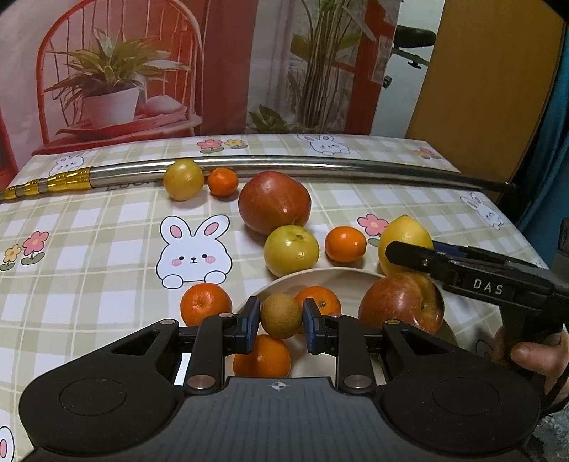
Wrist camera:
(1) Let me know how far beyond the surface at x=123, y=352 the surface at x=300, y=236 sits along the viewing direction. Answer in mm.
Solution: Depth difference is 149 mm.
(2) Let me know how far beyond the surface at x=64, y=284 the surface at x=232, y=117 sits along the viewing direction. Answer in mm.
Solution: Depth difference is 416 mm.
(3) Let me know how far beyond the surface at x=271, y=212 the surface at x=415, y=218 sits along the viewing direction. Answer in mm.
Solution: Depth difference is 92 mm.
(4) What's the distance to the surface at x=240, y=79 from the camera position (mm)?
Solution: I'd estimate 541 mm.
